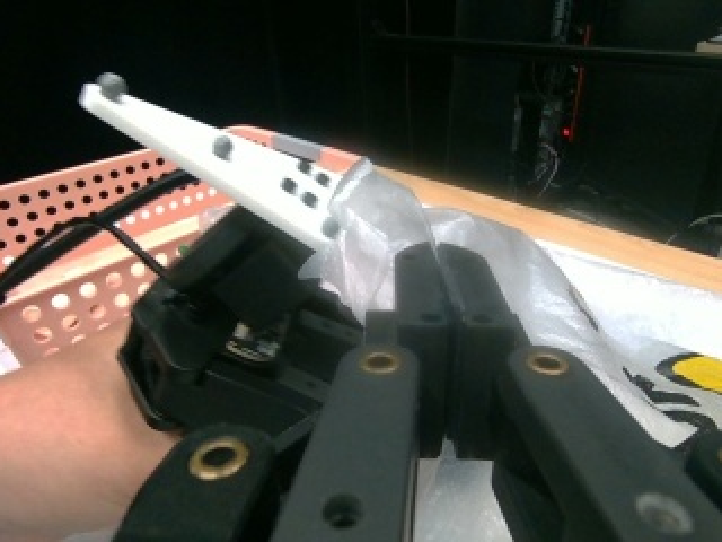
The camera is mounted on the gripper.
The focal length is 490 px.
Depth-wise, the surface at column 260, row 400 or the surface at column 362, row 77: which comes first? Answer in a sentence.
Between the surface at column 362, row 77 and the surface at column 260, row 400, the nearer to the camera turns out to be the surface at column 260, row 400.
please estimate depth for the surface at column 551, row 89
Roughly is fine. Answer in a sentence.
The z-distance from the camera to the surface at column 551, row 89 is 1.8 metres.
What's the camera's distance to the surface at column 709, row 23? Roughly is fine. Answer in a sentence.
The depth of the surface at column 709, row 23 is 1.4 metres.
I need the depth offset of the surface at column 632, row 204 relative to the surface at column 260, row 184, please. Roughly is fine. Answer in a sentence.
The depth of the surface at column 632, row 204 minus the depth of the surface at column 260, row 184 comes out to 1.5 metres.
